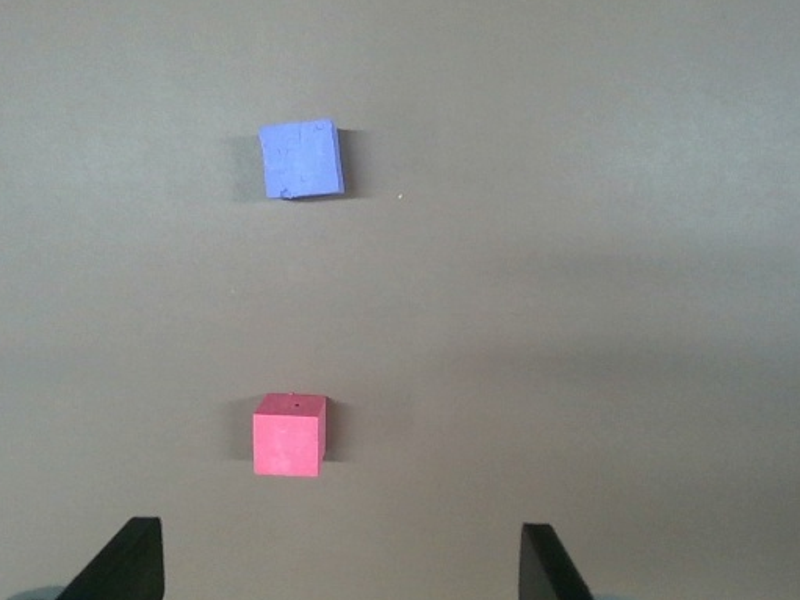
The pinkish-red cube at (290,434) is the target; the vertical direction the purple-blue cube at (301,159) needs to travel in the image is down.
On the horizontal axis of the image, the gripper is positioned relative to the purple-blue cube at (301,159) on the right.
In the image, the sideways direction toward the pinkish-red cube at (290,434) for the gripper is left.
